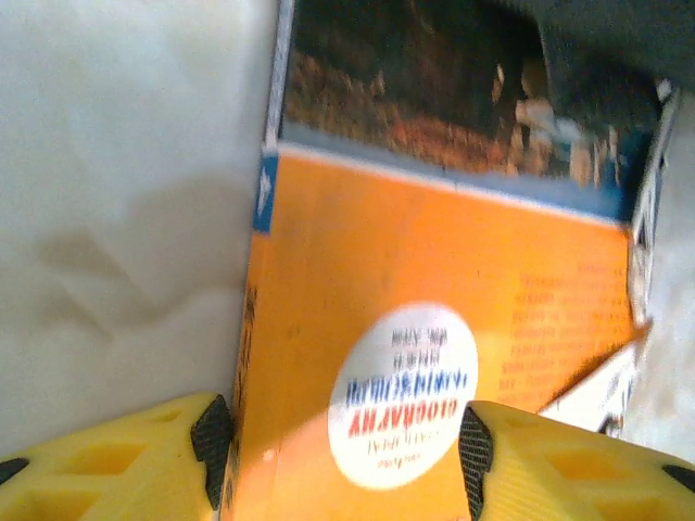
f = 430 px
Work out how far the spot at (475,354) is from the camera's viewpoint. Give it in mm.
I'd say 124 millimetres.

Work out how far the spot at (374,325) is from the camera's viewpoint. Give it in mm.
I'd say 103 millimetres.

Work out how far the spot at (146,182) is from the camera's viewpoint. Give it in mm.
I'd say 79 millimetres.

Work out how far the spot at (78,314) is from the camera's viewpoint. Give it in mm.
I'd say 77 millimetres.

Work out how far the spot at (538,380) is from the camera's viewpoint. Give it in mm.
I'd say 143 millimetres.

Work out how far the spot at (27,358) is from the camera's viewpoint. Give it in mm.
I'd say 74 millimetres.

